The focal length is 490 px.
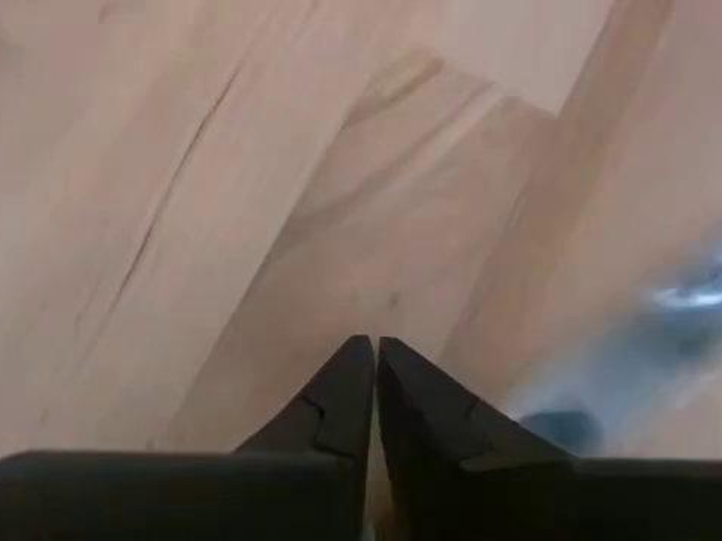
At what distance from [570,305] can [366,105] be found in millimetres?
63

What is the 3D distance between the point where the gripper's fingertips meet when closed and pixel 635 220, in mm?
64

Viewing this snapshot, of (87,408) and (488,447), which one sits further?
(87,408)

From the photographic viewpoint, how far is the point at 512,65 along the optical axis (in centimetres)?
11.3

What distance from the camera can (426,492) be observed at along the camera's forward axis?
0.069 meters

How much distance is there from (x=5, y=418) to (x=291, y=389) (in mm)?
61

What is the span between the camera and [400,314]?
10.5 cm

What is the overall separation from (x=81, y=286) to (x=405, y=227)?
0.071m

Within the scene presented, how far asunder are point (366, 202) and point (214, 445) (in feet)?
0.201

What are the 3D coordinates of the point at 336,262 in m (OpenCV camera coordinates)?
(-0.006, -0.002, 0.105)

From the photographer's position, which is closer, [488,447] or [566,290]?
[488,447]

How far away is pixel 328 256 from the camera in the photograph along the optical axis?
105 millimetres

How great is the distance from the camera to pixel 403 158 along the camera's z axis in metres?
0.109

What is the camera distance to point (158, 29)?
108 millimetres

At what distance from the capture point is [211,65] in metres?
0.108

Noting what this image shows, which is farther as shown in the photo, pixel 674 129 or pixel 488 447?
pixel 674 129

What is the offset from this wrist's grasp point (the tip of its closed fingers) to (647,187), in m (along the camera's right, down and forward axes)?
(0.060, -0.038, 0.003)

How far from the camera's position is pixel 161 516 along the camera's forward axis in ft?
0.110

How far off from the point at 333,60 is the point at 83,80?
5.6 centimetres

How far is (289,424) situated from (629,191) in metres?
0.092

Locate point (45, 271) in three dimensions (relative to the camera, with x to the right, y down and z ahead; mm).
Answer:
(-68, 0, 101)

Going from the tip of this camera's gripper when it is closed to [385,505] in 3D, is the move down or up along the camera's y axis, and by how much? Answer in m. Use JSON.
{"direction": "down", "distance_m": 0.028}

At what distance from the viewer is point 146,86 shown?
10.7 centimetres

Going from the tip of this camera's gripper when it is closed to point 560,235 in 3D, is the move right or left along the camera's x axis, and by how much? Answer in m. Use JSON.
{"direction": "right", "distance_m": 0.039}

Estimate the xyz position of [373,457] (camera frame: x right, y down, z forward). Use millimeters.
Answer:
(2, 37, 97)
